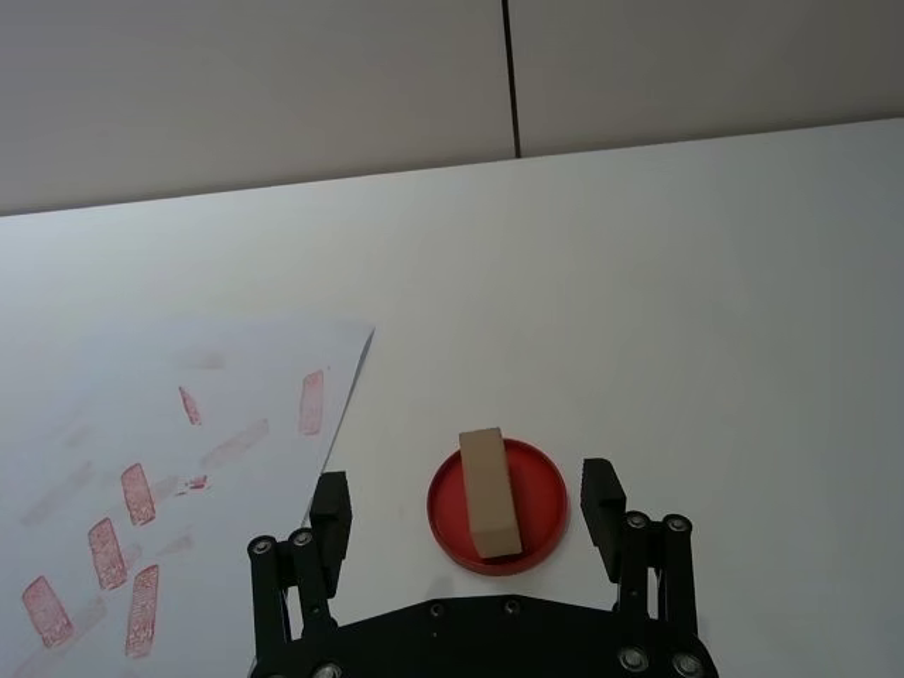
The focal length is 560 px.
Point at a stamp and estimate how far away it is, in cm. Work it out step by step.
Position in the image: (488, 493)
Opposite edges: (477, 429), (499, 556)
Apparent span = √((499 - 477)² + (556 - 429)²) = 129 px
Real span ≈ 5.3 cm
Distance = focal length × real span / apparent span = 560 × 5.3 / 129 = 23.0 cm
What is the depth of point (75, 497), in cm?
30.5
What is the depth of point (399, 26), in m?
0.379
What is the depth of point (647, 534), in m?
0.148
